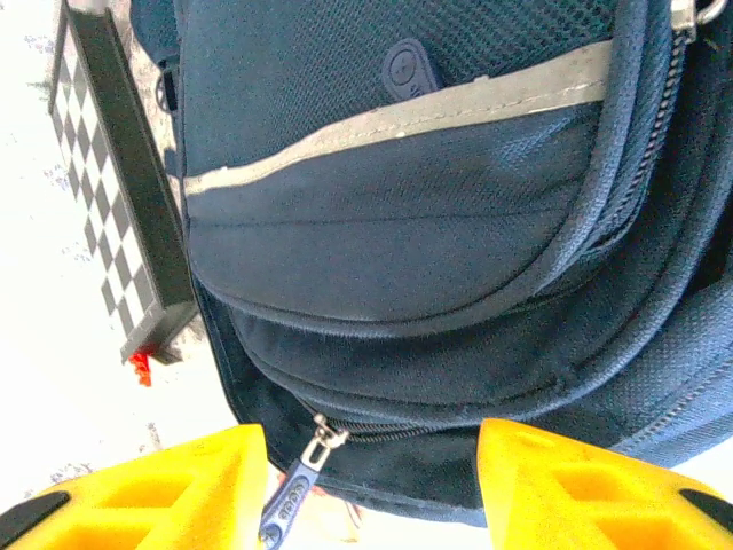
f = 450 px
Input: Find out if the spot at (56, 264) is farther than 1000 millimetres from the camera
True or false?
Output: False
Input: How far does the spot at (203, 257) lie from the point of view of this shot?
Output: 213 millimetres
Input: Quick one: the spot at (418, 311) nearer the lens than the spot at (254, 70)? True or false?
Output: True
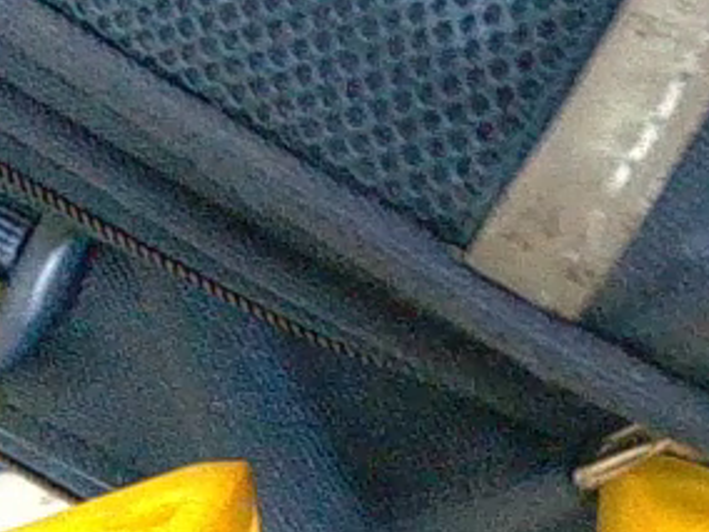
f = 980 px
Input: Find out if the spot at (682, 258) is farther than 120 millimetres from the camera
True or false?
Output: False
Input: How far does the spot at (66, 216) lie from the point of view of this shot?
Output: 100 millimetres
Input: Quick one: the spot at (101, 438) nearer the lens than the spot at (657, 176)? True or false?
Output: False
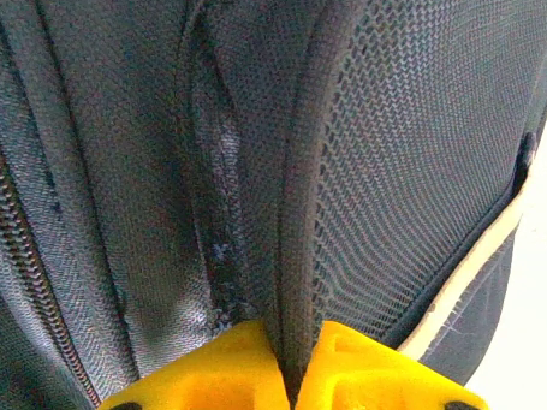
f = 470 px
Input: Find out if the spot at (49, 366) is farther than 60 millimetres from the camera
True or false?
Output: True
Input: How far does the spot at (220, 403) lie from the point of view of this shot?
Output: 74 millimetres
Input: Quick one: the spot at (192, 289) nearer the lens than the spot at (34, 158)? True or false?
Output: False
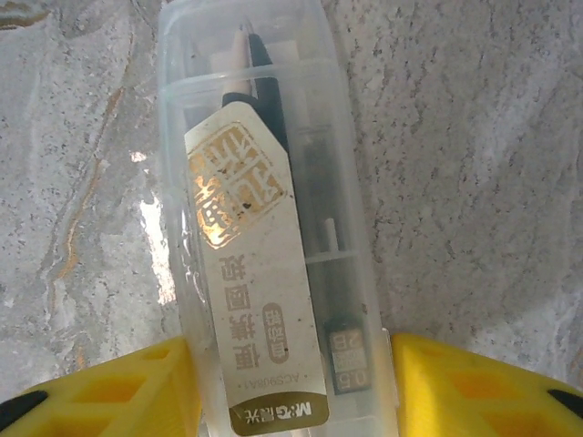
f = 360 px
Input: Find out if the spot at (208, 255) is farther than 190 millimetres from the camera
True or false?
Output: False
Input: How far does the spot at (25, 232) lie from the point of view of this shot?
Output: 96 millimetres
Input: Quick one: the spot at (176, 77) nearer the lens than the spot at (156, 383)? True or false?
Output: False
